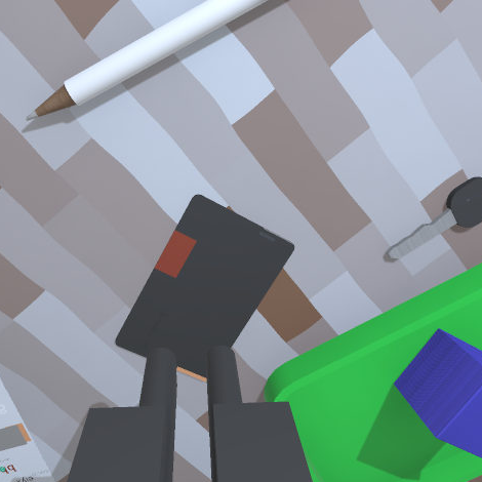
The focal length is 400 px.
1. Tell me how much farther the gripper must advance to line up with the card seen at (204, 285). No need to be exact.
Estimated 5cm.
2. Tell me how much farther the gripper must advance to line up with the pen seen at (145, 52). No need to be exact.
Estimated 5cm.
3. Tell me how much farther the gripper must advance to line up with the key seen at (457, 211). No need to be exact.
Estimated 6cm.
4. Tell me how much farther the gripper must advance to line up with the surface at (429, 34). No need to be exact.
Estimated 6cm.
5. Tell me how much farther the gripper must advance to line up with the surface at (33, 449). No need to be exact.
Estimated 4cm.
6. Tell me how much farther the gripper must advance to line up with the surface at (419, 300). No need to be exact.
Estimated 5cm.
